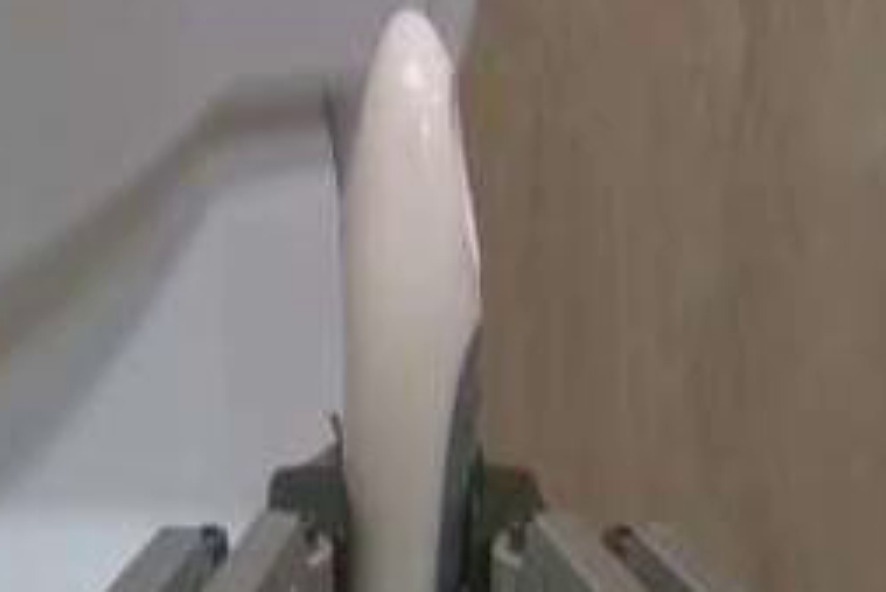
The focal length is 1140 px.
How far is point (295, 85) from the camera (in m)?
0.282
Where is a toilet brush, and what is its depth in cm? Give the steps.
Position in the image: (407, 239)
Edge pixels: (346, 321), (482, 319)
Span in pixels = sqrt((482 - 346)**2 + (321 - 319)**2) = 136 px
Physical span ~ 2.2 cm
Distance from the camera = focal length * physical span / span in pixels = 1140 * 2.2 / 136 = 18.4 cm
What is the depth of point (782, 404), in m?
0.553
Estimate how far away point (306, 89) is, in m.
0.286
